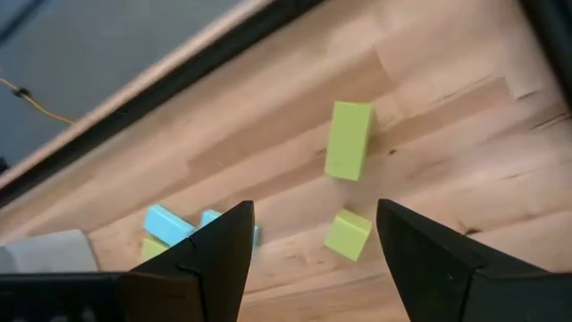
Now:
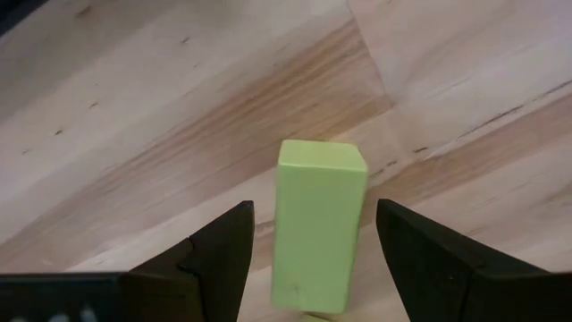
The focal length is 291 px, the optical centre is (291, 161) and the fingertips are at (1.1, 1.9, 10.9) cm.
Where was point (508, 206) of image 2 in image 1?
[462, 146]
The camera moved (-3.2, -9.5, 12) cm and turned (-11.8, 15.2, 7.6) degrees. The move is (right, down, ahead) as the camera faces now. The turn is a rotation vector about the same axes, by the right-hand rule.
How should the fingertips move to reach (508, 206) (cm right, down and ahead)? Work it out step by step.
In image 1: (462, 146)
Lens distortion: small
Corrected for the turn = (462, 146) rotated by (11.8, -15.2, -7.6) degrees = (368, 73)
Parallax in x = 368 − 508 = -140 px
Pixels from centre = 368 − 291 = 77 px
Depth = (focal length × move right − pixels from centre × move ahead) / parallax = (291 × (-3.2) − 77 × 12) / (-140) = (-931.2 − 924) / (-140) = -1855.2 / (-140) = 13.3 cm
Right of the camera ≈ 10.1 cm
Down from the camera ≈ 2.0 cm
From the fingertips = (right, down, depth) − fingertips = (10.1, 2.0, 13.3) − (1.1, 1.9, 10.9) = (9.0, 0.1, 2.4) cm
Would the fingertips close on that exact spot? no
